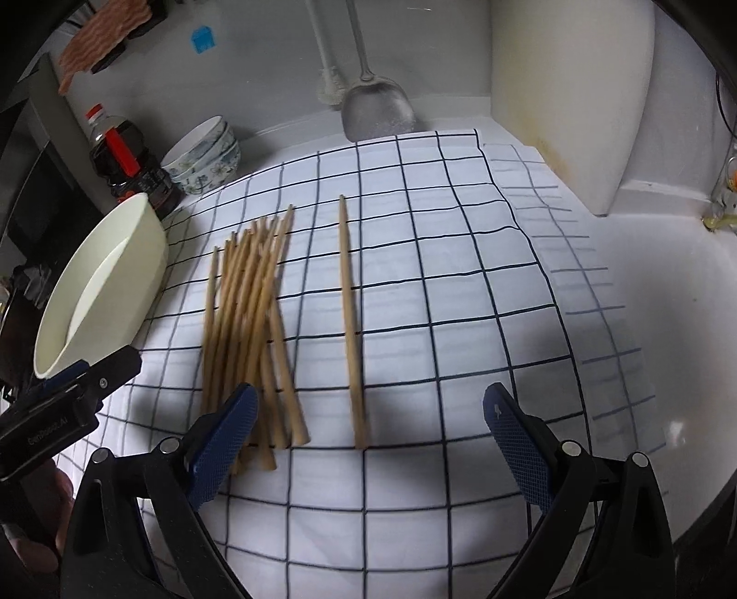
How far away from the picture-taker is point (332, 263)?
0.766 feet

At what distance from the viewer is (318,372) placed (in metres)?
0.19

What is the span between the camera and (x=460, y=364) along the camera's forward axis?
0.560 feet

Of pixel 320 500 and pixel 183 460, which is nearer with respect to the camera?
pixel 183 460

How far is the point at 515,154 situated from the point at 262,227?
29.9cm

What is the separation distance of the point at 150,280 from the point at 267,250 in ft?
0.48

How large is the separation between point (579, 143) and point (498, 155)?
100 millimetres

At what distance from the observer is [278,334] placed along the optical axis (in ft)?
0.67

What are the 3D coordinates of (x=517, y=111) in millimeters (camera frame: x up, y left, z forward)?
(280, -203, 277)

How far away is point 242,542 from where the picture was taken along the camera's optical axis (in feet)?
0.41

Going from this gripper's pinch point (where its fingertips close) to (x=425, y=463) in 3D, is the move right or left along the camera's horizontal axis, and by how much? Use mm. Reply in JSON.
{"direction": "right", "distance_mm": 30}

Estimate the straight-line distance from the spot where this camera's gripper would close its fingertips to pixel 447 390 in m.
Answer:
0.06

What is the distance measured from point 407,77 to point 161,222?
0.45 meters

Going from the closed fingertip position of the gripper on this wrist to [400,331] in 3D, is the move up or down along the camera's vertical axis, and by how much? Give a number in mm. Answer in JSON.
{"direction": "up", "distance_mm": 25}

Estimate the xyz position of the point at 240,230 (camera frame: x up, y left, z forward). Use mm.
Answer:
(95, 147, 289)

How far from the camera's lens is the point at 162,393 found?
0.20 m

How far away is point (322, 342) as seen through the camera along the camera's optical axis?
0.20 metres

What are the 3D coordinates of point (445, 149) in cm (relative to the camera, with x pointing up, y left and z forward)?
(18.8, -8.6, 27.7)

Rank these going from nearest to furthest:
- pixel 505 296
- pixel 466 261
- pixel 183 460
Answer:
pixel 183 460 < pixel 505 296 < pixel 466 261

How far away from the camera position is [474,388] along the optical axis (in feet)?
0.53

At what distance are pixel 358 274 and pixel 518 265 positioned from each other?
12.6 centimetres

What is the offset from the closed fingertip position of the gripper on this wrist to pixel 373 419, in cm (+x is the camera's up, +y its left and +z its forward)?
(-2.7, -0.1, 3.4)

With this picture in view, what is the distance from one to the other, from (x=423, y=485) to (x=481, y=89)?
51.8 cm

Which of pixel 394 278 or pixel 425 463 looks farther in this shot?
pixel 394 278

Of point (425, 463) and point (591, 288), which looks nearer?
point (425, 463)

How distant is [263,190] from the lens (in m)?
0.30

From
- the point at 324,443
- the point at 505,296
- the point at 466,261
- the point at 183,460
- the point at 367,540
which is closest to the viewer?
the point at 183,460
